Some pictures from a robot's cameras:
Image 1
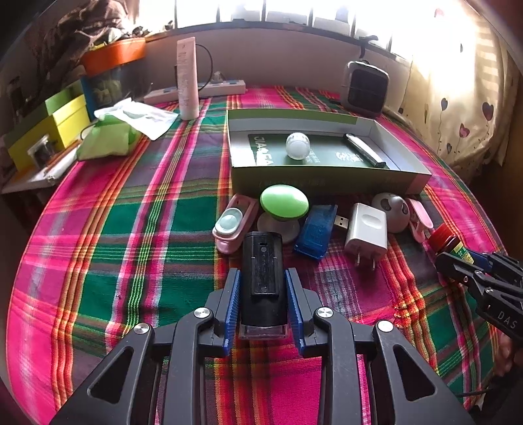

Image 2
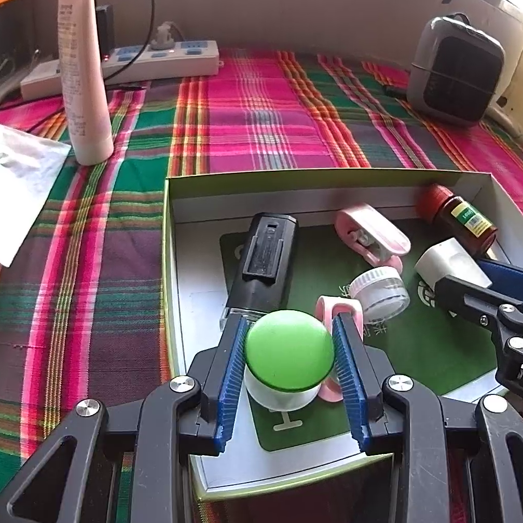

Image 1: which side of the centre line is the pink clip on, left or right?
Right.

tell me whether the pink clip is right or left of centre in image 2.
Right.

